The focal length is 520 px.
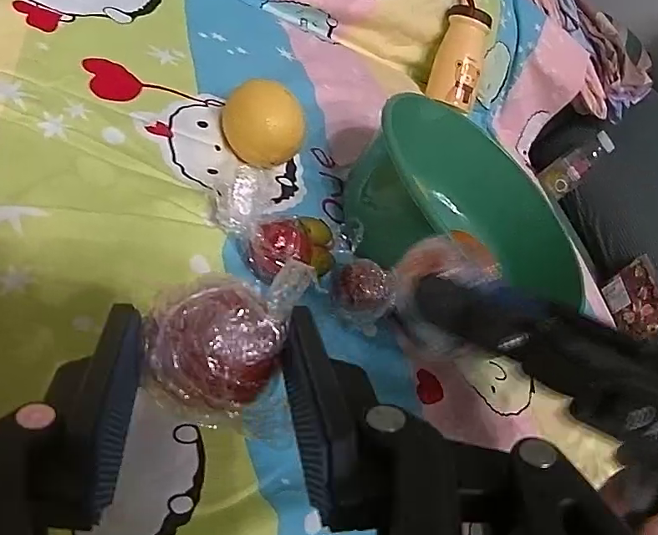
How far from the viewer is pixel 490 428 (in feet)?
1.057

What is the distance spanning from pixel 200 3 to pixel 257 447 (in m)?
0.388

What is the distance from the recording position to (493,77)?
769mm

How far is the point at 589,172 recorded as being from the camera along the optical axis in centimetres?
87.5

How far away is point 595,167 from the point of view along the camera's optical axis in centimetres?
86.7

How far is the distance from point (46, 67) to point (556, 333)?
0.942ft

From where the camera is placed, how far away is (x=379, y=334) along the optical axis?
0.310 metres

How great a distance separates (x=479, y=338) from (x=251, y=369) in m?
0.088

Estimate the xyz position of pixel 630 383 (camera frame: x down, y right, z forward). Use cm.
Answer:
(3.5, 8.6, 12.4)

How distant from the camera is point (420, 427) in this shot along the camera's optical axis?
0.084m

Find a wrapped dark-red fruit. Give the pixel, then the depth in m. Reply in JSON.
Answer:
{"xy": [211, 352], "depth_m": 0.107}

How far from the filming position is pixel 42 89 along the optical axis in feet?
0.771

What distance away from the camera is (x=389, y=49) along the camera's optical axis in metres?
0.642

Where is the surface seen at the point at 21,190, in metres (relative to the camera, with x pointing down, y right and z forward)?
(-0.032, -0.137, 0.198)

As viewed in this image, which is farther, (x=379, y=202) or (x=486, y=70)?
(x=486, y=70)

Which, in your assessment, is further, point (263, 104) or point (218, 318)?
point (263, 104)

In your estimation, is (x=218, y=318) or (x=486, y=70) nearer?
(x=218, y=318)

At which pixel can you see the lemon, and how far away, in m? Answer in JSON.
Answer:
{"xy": [265, 121], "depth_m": 0.302}

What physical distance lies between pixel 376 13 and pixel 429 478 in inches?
24.29
